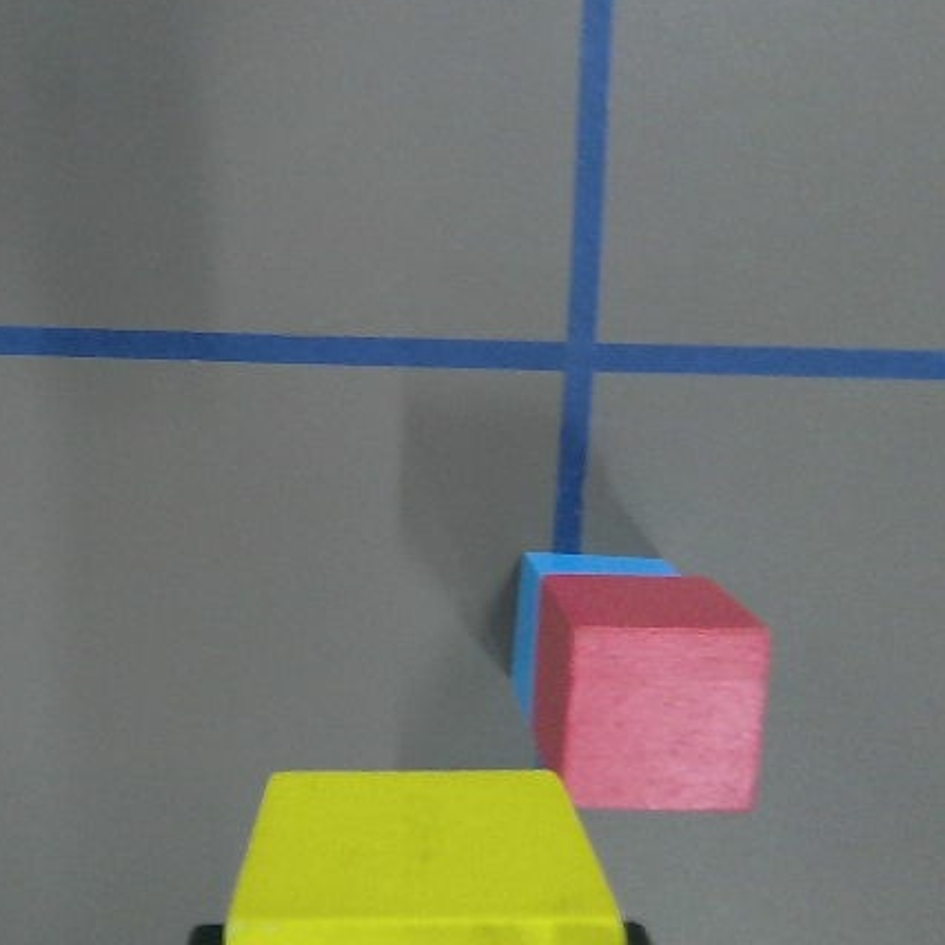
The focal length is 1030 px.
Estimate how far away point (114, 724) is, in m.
0.378
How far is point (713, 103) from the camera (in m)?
0.346
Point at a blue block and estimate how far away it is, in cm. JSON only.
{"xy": [537, 566], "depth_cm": 35.0}
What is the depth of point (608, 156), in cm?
34.9
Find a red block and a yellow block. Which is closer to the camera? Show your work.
Red block: at (651, 666), depth ≈ 27.1 cm
Yellow block: at (367, 857), depth ≈ 15.2 cm
Depths: 15.2 < 27.1
Closer: yellow block
